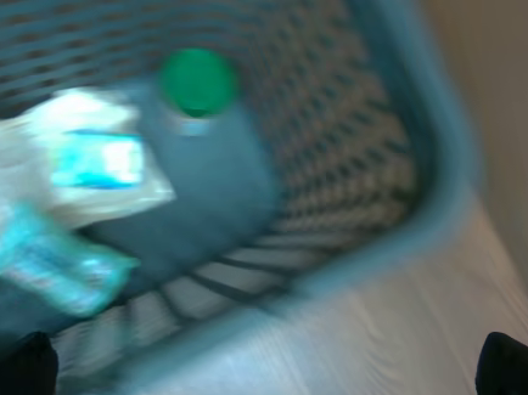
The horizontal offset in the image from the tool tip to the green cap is 5 cm to the left.
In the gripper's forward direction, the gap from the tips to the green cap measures 35 cm.
